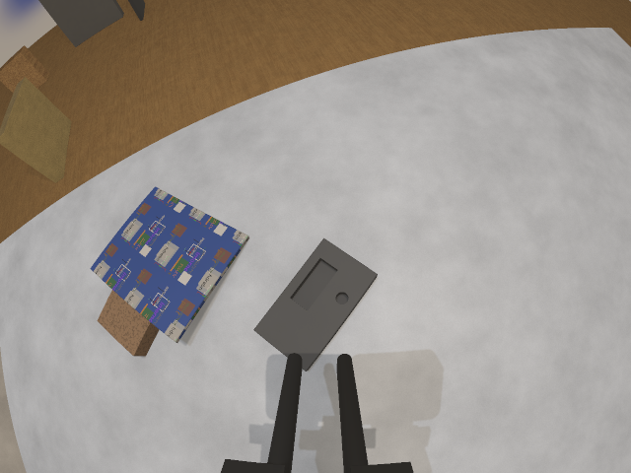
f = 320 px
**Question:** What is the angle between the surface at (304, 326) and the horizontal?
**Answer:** 0°

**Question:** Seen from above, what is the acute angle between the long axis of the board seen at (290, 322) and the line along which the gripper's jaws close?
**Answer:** 54°

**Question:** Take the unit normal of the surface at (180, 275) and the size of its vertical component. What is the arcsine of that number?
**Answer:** 79°

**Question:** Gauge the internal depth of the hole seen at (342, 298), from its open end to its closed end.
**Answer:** 1 centimeter

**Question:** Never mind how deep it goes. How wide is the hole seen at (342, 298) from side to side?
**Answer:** 1 centimeter

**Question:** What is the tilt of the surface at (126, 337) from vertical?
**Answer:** 90°

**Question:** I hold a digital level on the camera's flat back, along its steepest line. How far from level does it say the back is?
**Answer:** 21°

